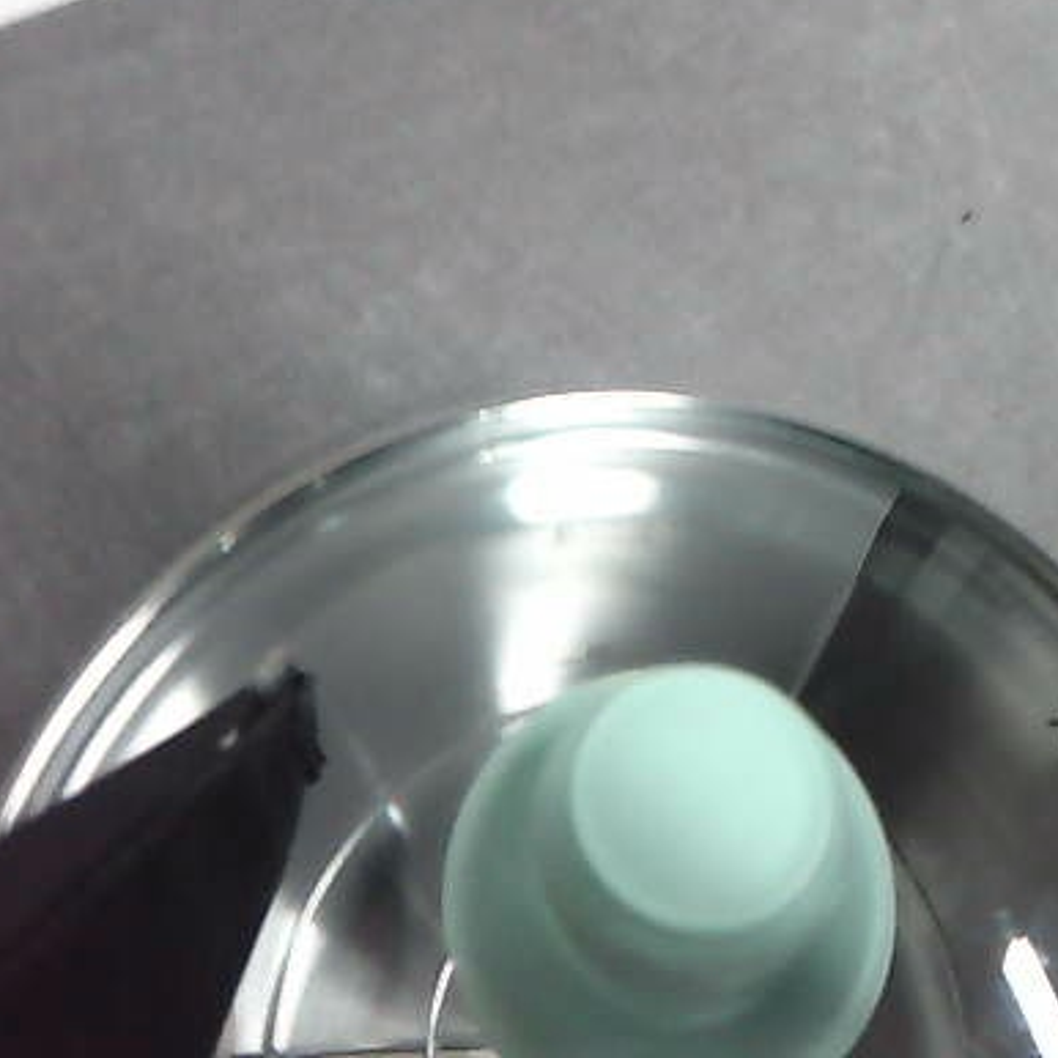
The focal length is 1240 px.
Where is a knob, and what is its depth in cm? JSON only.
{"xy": [670, 859], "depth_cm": 12.0}
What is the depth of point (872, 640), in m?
0.200
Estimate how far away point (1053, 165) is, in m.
0.474
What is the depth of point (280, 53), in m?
0.461
